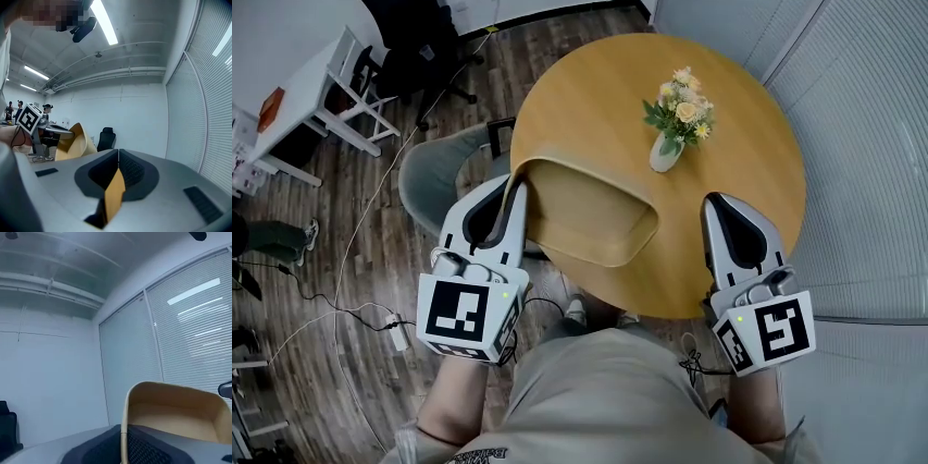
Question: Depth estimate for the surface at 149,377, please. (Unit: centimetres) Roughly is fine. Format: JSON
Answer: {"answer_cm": 119}

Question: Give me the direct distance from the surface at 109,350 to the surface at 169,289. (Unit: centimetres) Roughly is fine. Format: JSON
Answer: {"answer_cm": 125}

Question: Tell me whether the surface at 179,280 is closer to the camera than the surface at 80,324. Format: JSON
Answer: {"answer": true}

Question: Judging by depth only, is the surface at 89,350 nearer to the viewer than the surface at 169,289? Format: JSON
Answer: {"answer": false}

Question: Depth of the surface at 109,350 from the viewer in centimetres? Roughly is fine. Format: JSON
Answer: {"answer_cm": 188}

